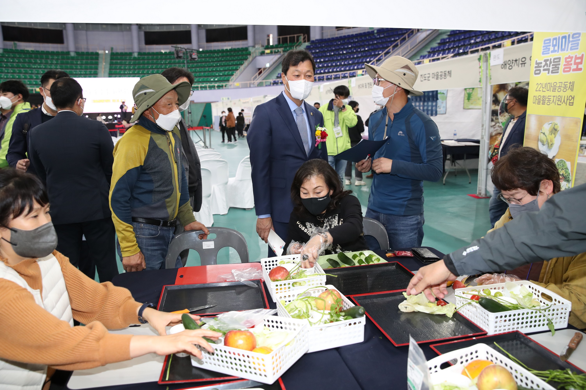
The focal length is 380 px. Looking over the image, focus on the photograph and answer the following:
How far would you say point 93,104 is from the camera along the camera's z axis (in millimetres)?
20672

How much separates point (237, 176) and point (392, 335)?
175 inches

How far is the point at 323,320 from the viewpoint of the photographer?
3.74ft

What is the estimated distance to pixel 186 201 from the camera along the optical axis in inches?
93.0

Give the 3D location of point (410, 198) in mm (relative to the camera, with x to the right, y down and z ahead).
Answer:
(703, 23, 2275)

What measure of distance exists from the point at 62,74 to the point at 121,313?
2403 mm

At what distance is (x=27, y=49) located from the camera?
23641mm

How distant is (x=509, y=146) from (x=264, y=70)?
850 inches

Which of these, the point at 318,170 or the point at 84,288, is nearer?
the point at 84,288

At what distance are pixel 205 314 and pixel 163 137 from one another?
3.76 ft

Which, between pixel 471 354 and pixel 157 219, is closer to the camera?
pixel 471 354

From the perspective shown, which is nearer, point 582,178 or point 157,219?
point 157,219

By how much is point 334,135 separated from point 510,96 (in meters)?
2.72

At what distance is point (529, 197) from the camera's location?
157cm

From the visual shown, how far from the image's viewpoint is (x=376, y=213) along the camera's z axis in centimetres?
242

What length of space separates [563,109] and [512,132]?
63cm

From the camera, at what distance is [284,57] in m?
2.45

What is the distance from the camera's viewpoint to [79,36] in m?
24.8

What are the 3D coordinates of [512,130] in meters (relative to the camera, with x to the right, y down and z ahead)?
(2.29, -0.67, 3.99)

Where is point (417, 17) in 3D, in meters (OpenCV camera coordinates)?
(0.31, -0.44, 0.95)

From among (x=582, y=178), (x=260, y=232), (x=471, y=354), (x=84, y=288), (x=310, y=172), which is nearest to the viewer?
(x=471, y=354)

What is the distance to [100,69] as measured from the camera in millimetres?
24297

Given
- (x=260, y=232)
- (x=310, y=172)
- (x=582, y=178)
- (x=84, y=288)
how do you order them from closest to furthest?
(x=84, y=288), (x=310, y=172), (x=260, y=232), (x=582, y=178)
